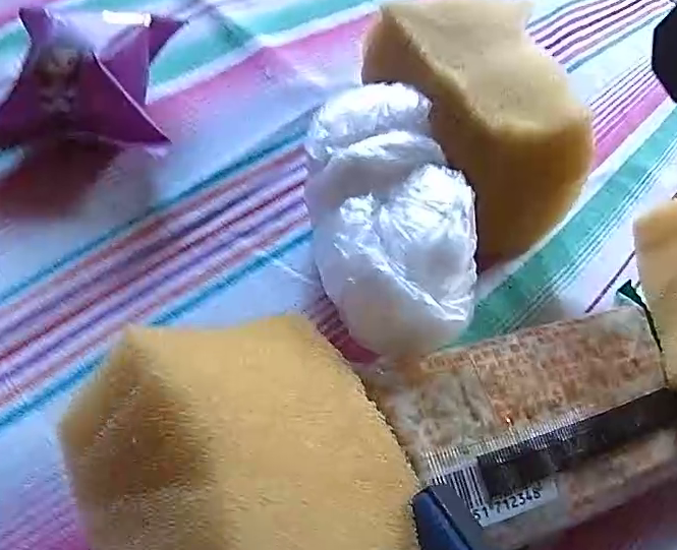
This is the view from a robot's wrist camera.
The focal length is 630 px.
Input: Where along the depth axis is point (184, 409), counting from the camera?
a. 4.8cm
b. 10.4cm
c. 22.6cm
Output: b
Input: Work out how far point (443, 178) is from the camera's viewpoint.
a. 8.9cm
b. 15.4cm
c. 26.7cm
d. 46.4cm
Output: b
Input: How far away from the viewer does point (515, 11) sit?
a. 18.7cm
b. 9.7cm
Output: a
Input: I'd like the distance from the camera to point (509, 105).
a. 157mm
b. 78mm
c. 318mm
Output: a
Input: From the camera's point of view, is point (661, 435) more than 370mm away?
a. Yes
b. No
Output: b
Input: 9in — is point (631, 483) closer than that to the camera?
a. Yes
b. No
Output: a
